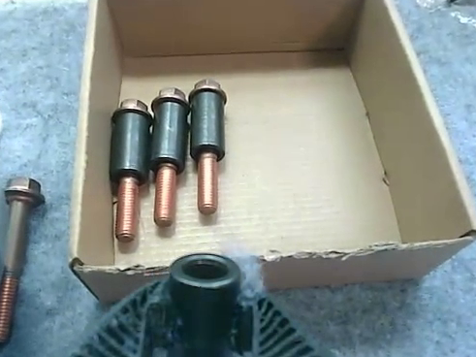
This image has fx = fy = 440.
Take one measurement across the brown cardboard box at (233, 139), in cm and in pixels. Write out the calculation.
True size ≈ 15.2 cm
Edges: (77, 142), (447, 135)
Size in pixels = sqrt((447 - 77)^2 + (142 - 135)^2) = 370 px
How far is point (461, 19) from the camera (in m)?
0.299
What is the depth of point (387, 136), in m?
0.228
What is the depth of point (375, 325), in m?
0.198
